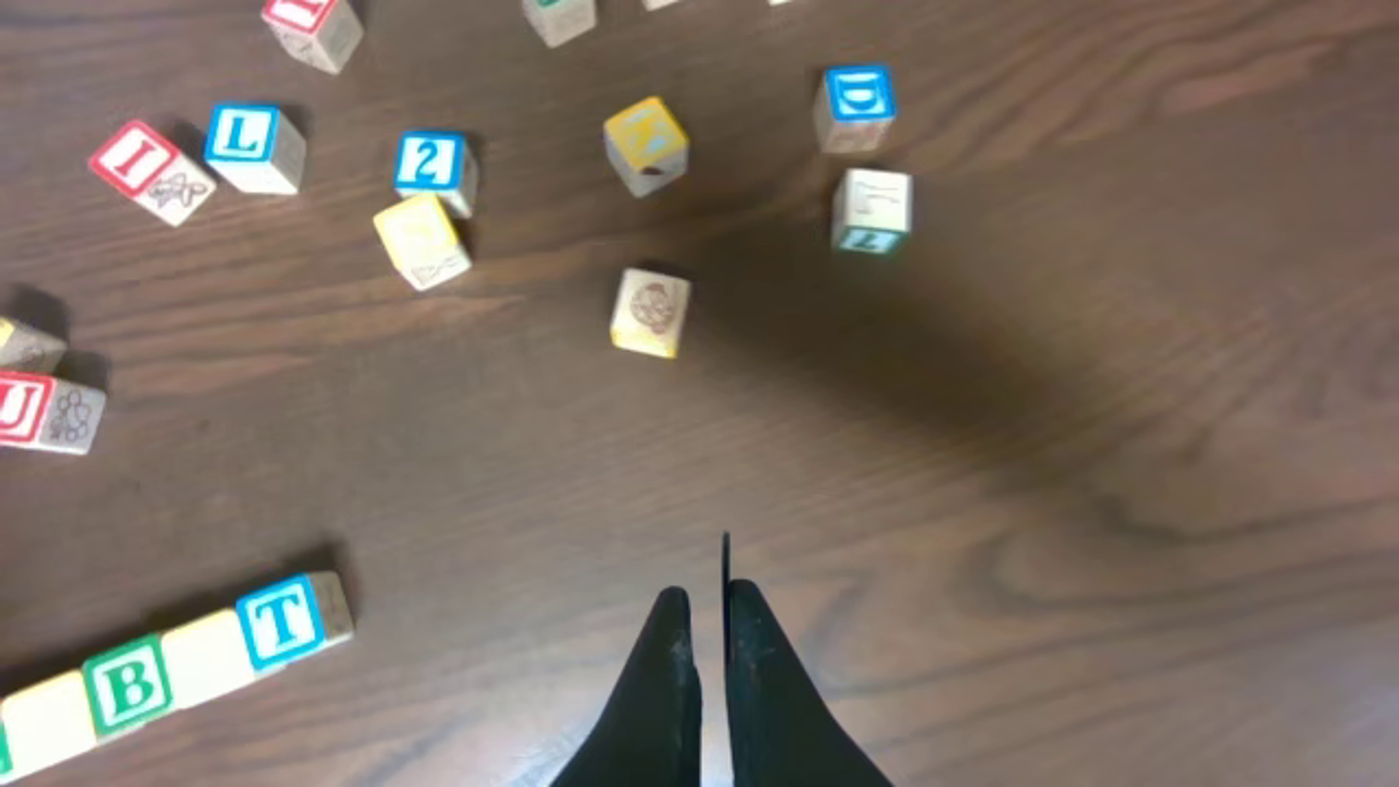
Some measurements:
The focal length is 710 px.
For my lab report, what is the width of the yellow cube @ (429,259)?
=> I'd say 29 millimetres.
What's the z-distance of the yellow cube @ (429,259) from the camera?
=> Depth: 322 millimetres.
